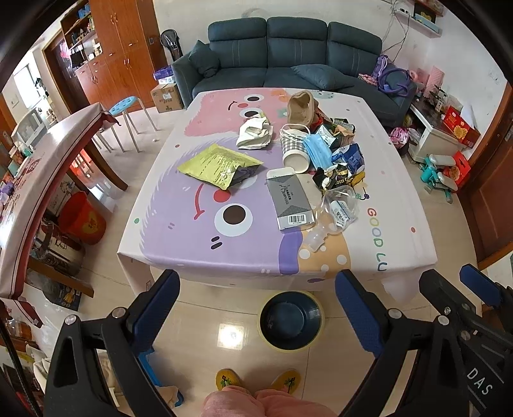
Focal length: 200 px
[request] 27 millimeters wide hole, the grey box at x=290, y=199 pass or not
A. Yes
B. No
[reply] B
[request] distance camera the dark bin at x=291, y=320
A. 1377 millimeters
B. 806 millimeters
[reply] B
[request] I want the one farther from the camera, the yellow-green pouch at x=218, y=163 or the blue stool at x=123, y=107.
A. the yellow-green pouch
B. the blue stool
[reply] B
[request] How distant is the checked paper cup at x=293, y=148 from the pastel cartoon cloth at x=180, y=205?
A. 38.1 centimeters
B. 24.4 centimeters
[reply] B
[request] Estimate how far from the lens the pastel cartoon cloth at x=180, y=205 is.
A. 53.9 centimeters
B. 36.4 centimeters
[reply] B
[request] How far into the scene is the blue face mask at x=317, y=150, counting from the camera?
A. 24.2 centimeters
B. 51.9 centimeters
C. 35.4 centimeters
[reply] C
